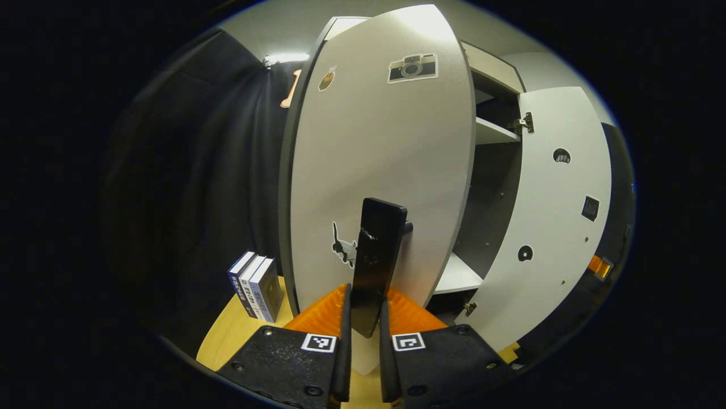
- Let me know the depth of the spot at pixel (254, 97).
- 641 millimeters
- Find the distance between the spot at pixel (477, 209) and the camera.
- 457 millimeters
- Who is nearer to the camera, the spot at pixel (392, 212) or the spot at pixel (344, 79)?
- the spot at pixel (392, 212)
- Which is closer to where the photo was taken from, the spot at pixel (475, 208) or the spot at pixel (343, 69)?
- the spot at pixel (343, 69)
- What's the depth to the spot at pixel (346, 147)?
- 135 millimeters
